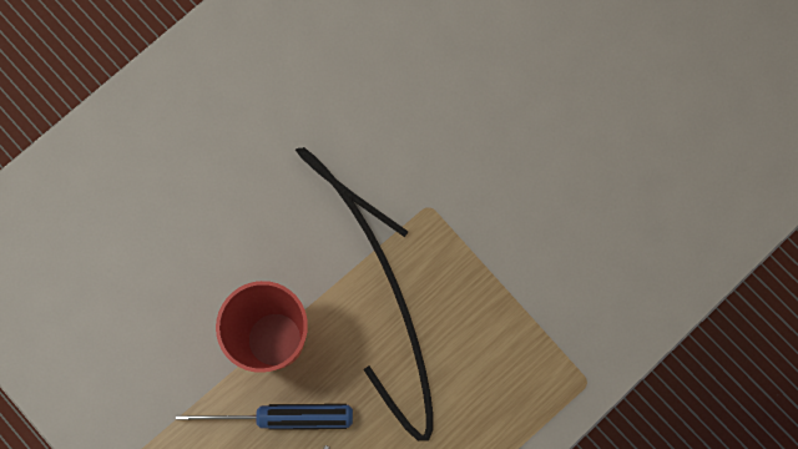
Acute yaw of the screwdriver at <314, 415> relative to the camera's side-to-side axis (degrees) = 1 deg
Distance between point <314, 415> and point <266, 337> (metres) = 0.082 metres
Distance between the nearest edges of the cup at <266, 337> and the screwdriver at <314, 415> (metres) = 0.029 metres
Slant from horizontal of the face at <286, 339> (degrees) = 0 deg
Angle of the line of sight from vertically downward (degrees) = 12 deg
